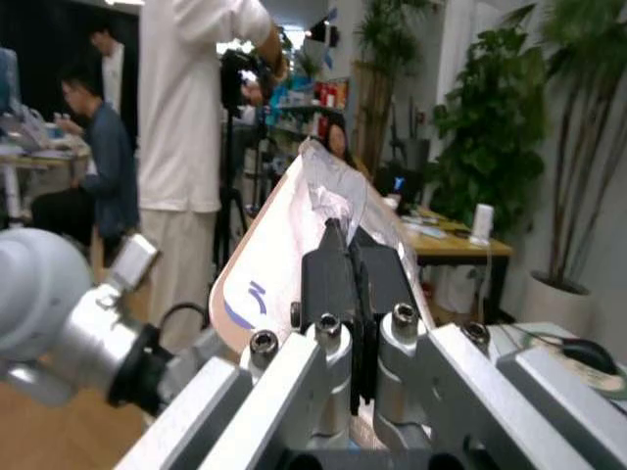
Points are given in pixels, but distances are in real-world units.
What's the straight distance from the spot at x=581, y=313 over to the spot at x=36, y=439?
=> Looks like 3.03 m.
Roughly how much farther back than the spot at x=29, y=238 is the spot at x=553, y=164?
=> The spot at x=553, y=164 sits 2.20 m further back.
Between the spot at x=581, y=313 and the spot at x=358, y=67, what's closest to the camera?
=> Closer: the spot at x=581, y=313
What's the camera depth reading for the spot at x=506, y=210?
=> About 2.59 m from the camera.
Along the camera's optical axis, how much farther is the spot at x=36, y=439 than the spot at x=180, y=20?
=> Just about 0.35 m.
